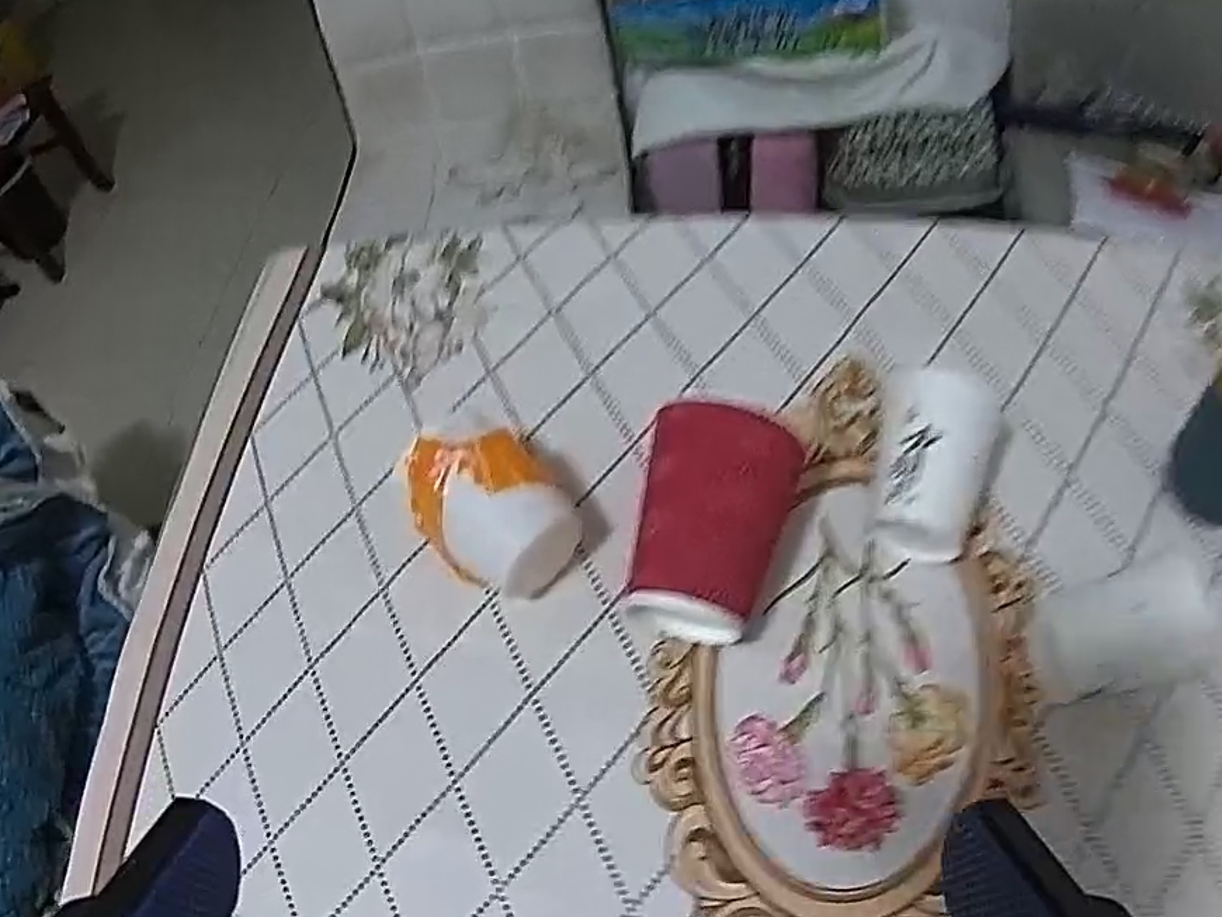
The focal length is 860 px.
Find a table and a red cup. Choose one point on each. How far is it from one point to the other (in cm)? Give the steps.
Table: at (441, 865), depth ≈ 43.5 cm
Red cup: at (711, 507), depth ≈ 43.1 cm
Difference in the image plane ≈ 23.7 cm
Depth difference = 43.5 − 43.1 = 0.4 cm
Straight-line distance = √(difference in the image plane² + depth difference²) = √(23.7² + 0.4²) = 23.7 cm
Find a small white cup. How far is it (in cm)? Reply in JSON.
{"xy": [1129, 619], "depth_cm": 36.8}
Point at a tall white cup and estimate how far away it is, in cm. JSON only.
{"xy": [933, 465], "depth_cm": 42.9}
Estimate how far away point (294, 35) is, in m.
2.354
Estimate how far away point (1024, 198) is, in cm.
100.4
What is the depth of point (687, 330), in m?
0.567
